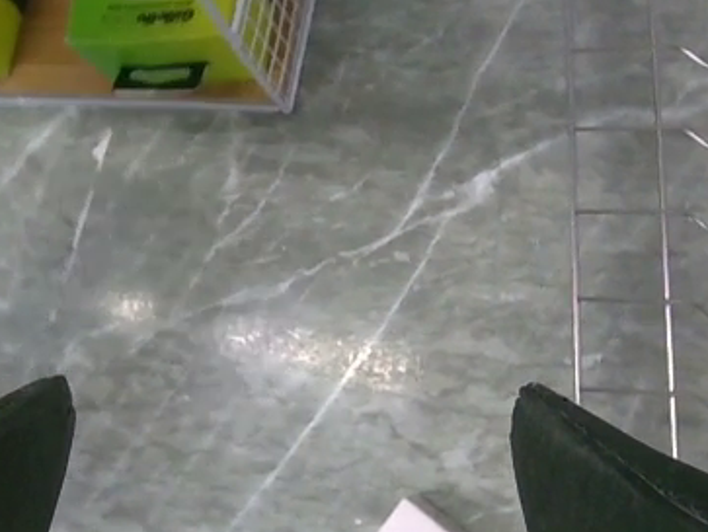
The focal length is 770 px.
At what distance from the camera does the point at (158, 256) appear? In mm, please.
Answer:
Estimated at 441 mm.
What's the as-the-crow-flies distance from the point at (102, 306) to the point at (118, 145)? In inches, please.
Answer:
4.0 in
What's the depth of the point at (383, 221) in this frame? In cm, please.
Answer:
41.2 cm or so.
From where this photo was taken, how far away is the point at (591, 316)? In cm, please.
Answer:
About 37.4 cm from the camera.
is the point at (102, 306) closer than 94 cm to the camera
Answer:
yes
